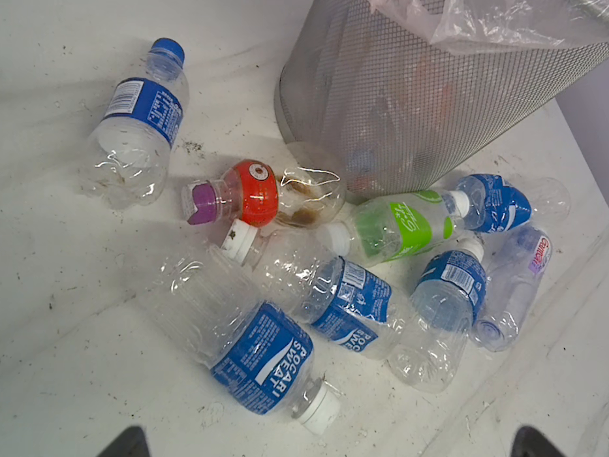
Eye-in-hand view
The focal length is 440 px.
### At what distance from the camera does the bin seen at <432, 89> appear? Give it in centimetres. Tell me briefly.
Roughly 33.1 cm.

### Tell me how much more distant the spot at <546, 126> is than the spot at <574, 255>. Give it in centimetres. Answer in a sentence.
I'd say 13.0 cm.

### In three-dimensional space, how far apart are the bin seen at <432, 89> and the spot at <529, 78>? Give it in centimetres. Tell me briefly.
Roughly 6.9 cm in a straight line.

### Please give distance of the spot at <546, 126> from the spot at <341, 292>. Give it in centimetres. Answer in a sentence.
My estimate is 60.4 cm.

